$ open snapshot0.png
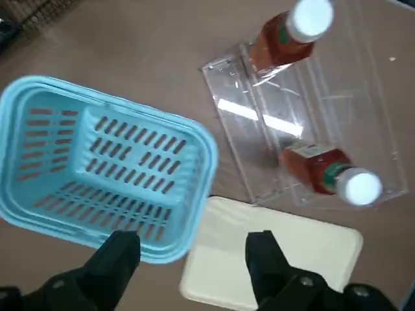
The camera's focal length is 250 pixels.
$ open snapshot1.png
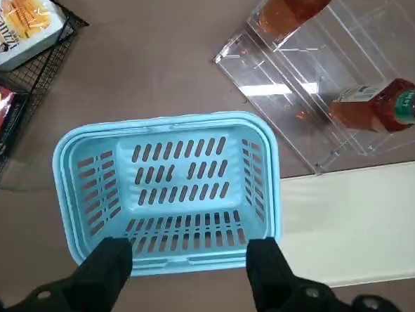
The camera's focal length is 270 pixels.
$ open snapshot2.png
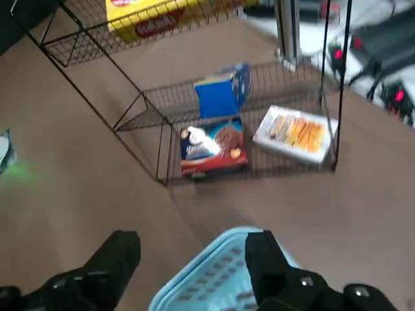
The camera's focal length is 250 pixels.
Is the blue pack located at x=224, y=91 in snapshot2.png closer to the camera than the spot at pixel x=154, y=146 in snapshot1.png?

Yes

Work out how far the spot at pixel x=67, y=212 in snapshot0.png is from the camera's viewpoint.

Approx. 42.5 centimeters

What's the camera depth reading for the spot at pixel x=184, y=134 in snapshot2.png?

Approx. 62.2 centimeters

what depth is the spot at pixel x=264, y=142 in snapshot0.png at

Approx. 54.0 centimeters

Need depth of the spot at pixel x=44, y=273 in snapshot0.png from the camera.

Approx. 59.5 centimeters

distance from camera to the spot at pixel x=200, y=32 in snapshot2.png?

Approx. 85.3 centimeters

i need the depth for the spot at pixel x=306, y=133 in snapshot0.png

Approx. 53.6 centimeters

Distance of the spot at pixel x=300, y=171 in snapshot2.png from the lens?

Approx. 55.5 centimeters

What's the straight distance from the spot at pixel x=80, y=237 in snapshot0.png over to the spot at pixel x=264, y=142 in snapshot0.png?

Approx. 38.7 centimeters

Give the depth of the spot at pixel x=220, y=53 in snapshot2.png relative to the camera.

Approx. 78.1 centimeters

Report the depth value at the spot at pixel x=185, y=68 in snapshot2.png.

Approx. 80.9 centimeters

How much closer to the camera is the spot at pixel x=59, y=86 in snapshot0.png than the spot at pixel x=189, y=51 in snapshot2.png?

48.6 centimeters

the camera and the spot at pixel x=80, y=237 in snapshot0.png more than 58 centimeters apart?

No

